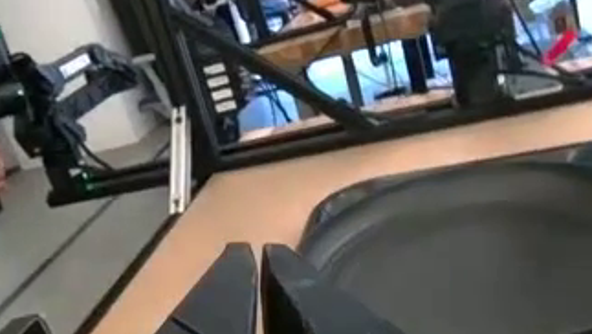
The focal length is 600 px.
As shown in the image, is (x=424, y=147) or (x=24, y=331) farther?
(x=424, y=147)

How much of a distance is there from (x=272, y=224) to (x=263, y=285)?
1.741 ft

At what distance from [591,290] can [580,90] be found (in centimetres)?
39.7

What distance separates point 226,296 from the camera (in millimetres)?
82

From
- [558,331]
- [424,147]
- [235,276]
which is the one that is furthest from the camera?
[424,147]

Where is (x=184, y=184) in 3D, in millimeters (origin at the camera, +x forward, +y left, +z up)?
(761, 145, -22)

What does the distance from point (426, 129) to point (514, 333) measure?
418 mm

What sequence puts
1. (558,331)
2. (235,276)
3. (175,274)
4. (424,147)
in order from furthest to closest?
(424,147)
(175,274)
(558,331)
(235,276)

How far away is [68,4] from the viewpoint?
12.681 feet

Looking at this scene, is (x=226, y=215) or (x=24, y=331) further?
(x=226, y=215)

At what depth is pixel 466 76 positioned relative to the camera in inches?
29.08

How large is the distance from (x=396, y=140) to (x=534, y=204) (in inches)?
11.51

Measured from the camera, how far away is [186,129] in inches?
31.40

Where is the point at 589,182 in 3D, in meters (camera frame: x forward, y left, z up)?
(0.466, -0.210, -0.012)

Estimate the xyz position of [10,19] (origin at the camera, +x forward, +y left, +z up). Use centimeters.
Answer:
(394.0, 197.8, 102.6)

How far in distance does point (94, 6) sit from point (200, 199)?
3.549m

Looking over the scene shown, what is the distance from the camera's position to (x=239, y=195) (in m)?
0.730

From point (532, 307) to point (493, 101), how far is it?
394mm

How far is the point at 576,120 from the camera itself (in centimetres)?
67.4

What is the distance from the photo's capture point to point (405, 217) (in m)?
0.528

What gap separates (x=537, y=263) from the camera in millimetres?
432

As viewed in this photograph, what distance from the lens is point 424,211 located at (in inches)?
20.76

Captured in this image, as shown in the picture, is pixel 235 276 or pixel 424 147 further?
pixel 424 147
